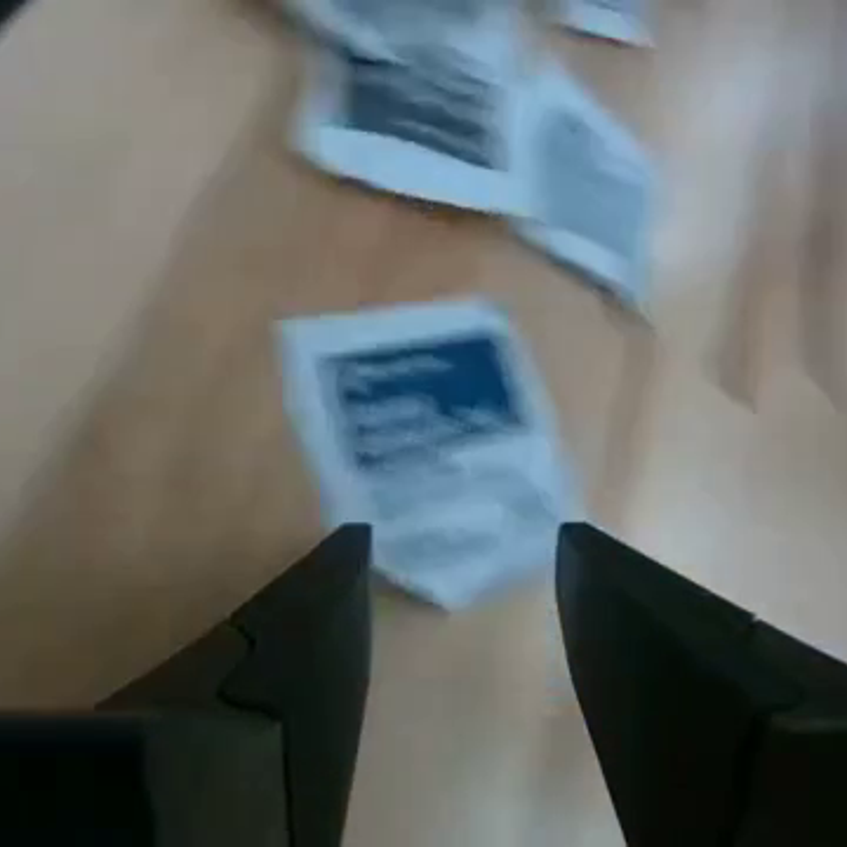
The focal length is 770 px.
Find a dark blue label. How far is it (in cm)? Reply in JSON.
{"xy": [424, 396], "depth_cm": 12.9}
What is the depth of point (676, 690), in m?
0.071
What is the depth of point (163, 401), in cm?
10.4
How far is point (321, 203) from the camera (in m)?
0.126
